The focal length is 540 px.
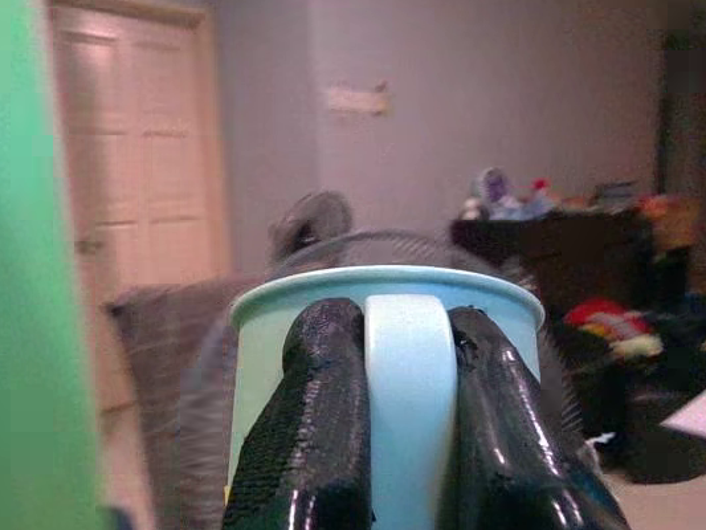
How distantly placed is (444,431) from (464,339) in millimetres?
15

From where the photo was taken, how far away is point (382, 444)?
0.069m

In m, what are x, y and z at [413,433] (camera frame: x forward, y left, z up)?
(0.071, -0.008, -0.023)

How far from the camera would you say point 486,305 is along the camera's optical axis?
4.23 inches

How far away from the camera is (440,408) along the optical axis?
0.072 meters

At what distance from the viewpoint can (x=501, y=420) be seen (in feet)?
0.205

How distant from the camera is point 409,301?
85mm

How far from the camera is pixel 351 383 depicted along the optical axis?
0.221 ft

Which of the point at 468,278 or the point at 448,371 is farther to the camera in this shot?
the point at 468,278

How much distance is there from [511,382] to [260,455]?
32mm

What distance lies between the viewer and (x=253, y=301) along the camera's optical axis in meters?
0.117

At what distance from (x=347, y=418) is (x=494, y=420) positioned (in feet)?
0.057

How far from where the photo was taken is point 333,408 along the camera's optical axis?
0.206ft

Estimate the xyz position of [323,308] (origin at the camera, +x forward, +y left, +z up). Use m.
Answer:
(0.088, 0.005, -0.007)

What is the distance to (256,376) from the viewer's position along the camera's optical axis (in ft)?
0.337

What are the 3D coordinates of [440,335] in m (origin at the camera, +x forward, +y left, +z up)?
(0.078, -0.013, -0.010)

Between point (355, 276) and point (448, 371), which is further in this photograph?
point (355, 276)

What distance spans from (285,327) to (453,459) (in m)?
0.046
